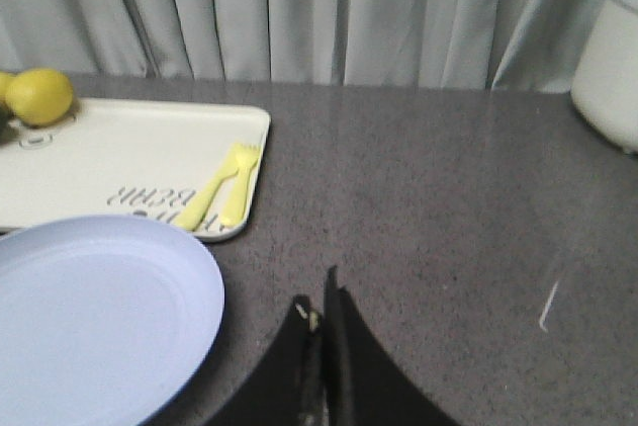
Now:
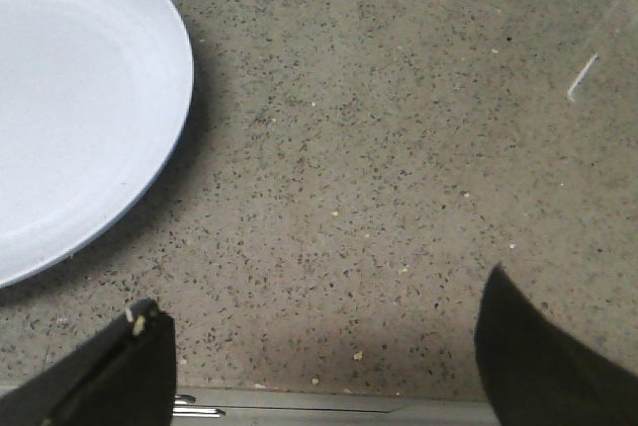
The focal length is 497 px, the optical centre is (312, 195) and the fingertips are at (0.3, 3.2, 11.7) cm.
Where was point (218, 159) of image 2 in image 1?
[236, 367]
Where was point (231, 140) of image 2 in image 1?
[245, 351]
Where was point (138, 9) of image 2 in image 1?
[185, 259]
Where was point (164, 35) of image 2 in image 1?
[203, 277]
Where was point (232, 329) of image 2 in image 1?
out of view
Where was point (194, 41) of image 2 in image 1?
[223, 280]
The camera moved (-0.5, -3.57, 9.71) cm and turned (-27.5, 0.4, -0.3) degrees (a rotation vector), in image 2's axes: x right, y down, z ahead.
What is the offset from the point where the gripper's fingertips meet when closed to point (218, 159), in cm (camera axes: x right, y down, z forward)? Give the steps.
In image 1: (236, 367)
Lens distortion: small
Corrected for the turn = (236, 367) rotated by (27.5, -0.4, 0.3) degrees = (236, 121)
Shift in y = 121 - 159 = -38 px
Pixels from centre = 121 - 195 = -74 px
Depth = (focal length × move down - pixels from centre × move ahead) / shift = (497 × (-3.57) - (-74) × 9.71) / (-38) = (-1774.29 - (-718.54)) / (-38) = -1055.75 / (-38) = 27.8 cm
Right of the camera = (x - centre x) × depth / focal length = (218 - 312) × 27.8 / 497 = -5.3 cm
Down from the camera = (y - centre y) × depth / focal length = (159 - 195) × 27.8 / 497 = -2.0 cm
From the fingertips = (right, down, depth) - fingertips = (-5.3, -2.0, 27.8) - (0.3, 3.2, 11.7) = (-5.6, -5.2, 16.1) cm
Would the fingertips close on that exact spot? no
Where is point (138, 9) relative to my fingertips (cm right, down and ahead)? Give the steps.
In image 1: (185, 259)
Lens distortion: small
Corrected for the turn = (185, 259) rotated by (27.5, -0.4, 0.3) degrees = (174, 12)
Shift in x = 174 - 138 = 36 px
Pixels from centre = 174 - 312 = -138 px
Depth = (focal length × move right - pixels from centre × move ahead) / shift = (497 × (-0.5) - (-138) × 9.71) / 36 = (-248.5 - (-1339.98)) / 36 = 1091.48 / 36 = 30.3 cm
Right of the camera ≈ -10.5 cm
Down from the camera ≈ -11.2 cm
From the fingertips = (right, down, depth) - fingertips = (-10.5, -11.2, 30.3) - (0.3, 3.2, 11.7) = (-10.8, -14.4, 18.6) cm
Would the fingertips close on that exact spot? no
